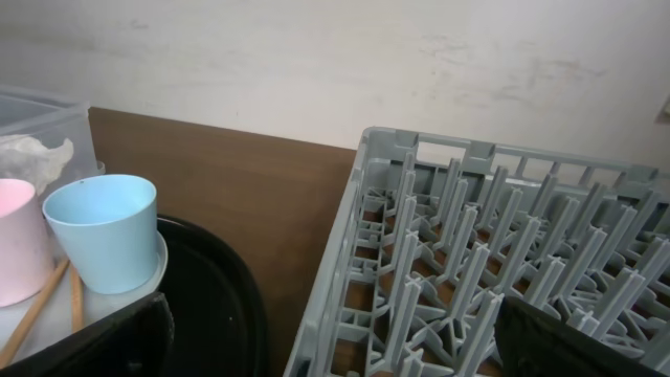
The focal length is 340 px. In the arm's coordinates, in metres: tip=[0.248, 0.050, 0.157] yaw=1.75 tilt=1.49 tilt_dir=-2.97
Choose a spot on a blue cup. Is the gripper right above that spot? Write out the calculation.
Blue cup: pixel (104, 230)
Spot straight below the gripper: below the image
Error right in the image ≈ -0.159 m
Error up in the image ≈ 0.130 m
Image right, in the arm's axes = (cos(yaw), sin(yaw)) = (cos(1.75), sin(1.75)) = (-0.178, 0.984)
Image up, in the arm's axes = (-sin(yaw), cos(yaw)) = (-0.984, -0.178)
Move = error right * image right + error up * image up = -0.159 * (-0.178, 0.984) + 0.130 * (-0.984, -0.178) = (-0.100, -0.180) m
Goal = tip + move = (0.248, 0.050) + (-0.100, -0.180) = (0.148, -0.130) m
Length of the move = sqrt((-0.100)^2 + (-0.180)^2) = 0.206 m
Lined up (within 0.02 m)? 0.206 >= 0.02, so no
